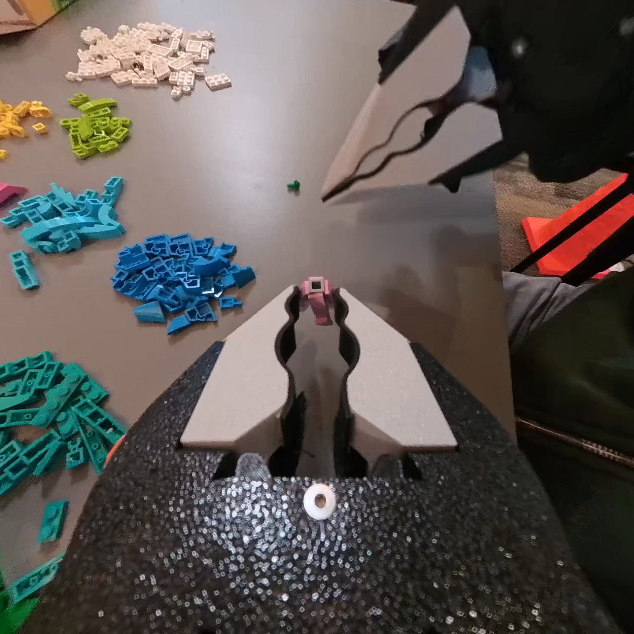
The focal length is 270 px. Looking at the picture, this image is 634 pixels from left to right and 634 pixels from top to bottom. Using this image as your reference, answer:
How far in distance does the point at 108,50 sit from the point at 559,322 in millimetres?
527

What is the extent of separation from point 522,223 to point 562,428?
1397 mm

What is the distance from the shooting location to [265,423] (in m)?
0.068

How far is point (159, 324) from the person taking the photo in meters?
0.180

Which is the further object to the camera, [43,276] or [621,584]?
[43,276]

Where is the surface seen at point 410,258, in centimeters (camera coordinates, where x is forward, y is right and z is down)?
(22.2, 7.8, -4.9)

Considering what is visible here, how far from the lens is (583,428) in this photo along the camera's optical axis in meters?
0.166

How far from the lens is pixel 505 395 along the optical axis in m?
0.180

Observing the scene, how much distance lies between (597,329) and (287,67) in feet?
1.352

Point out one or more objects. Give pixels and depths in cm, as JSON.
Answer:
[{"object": "grey table", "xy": [308, 103], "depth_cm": 29.8}]

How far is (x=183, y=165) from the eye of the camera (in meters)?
0.242

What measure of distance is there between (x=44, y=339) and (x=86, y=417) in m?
0.066

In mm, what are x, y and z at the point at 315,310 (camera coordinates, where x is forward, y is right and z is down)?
(148, -1, -3)

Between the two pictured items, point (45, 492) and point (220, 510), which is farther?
point (45, 492)

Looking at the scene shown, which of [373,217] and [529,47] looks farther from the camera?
[373,217]

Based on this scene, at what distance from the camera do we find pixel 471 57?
0.140m

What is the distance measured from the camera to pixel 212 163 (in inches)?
9.70

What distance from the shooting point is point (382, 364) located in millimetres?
86
